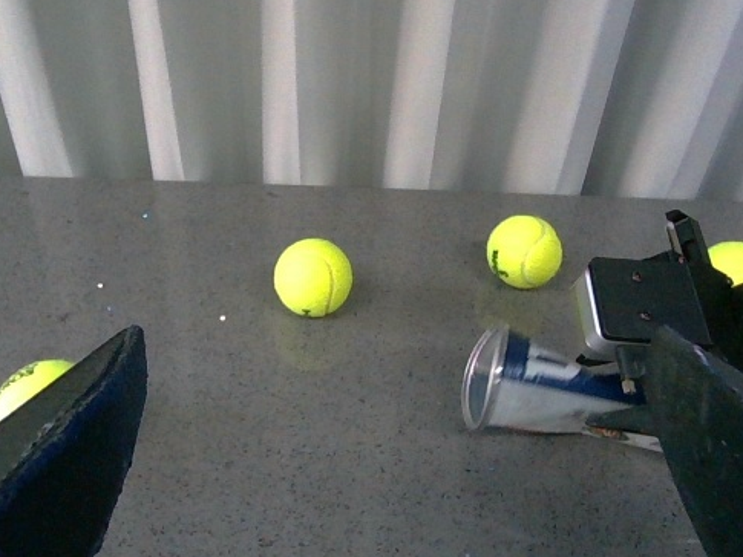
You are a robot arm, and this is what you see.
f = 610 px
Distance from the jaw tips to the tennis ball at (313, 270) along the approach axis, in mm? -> About 341 mm, forward only.
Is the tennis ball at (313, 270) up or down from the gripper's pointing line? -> Move down.
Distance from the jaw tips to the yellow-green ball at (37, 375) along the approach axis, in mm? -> About 206 mm, forward only.
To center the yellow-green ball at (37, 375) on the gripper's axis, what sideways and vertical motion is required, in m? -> Go 0.195 m left and 0.204 m down.
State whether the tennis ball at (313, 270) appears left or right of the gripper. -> left
